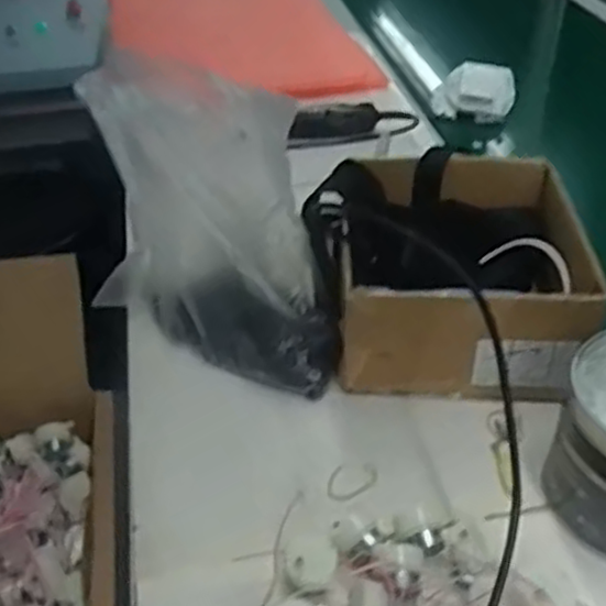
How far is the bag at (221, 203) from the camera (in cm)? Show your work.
Endpoints: (111, 51), (317, 398)
Real span: about 34.4 cm
Span in the image = sqrt((317 - 111)^2 + (398 - 51)^2) = 404 px
Focal length: about 780 px
Distance from the camera = focal length * real span / span in the image = 780 * 34.4 / 404 = 66.4 cm
